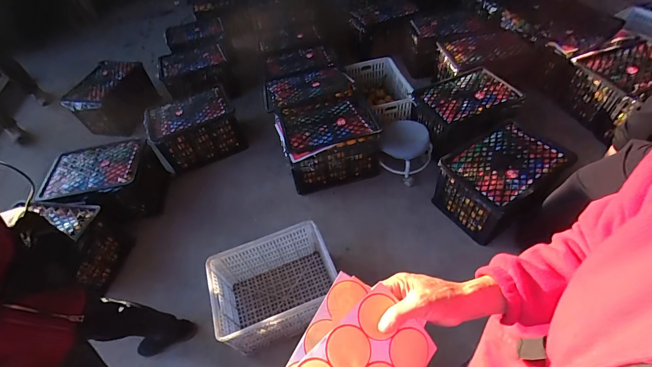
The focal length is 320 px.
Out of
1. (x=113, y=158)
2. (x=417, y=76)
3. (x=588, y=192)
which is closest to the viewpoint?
(x=588, y=192)

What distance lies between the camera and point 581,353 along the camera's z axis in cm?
26.8

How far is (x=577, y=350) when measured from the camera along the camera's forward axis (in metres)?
0.277

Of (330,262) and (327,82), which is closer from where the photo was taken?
(330,262)

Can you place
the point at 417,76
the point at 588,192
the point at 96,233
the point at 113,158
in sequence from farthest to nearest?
the point at 417,76
the point at 113,158
the point at 96,233
the point at 588,192

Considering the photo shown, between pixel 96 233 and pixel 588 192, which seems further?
pixel 96 233

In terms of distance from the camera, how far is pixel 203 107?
2241 millimetres

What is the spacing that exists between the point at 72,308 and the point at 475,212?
1.512 meters

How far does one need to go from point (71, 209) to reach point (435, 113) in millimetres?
2087

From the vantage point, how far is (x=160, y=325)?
1.257 meters

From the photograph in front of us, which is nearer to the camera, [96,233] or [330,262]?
[330,262]

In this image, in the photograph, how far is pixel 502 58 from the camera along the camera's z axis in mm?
2249

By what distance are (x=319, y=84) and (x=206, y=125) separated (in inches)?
31.45

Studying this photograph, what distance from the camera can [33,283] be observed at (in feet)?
2.239

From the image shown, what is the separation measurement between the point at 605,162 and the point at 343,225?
115.4 cm

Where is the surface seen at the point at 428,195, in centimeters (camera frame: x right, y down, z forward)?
(58.6, 6.9, 180.0)

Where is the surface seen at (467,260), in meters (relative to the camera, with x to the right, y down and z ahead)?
(0.726, 0.394, 1.623)

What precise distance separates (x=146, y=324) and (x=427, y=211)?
1421 mm

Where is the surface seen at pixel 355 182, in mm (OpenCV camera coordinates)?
(180, -7, 1907)

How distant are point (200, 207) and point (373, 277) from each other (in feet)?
4.044

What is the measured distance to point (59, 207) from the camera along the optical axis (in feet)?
5.710

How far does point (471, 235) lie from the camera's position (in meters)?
1.627

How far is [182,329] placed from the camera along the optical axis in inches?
54.07
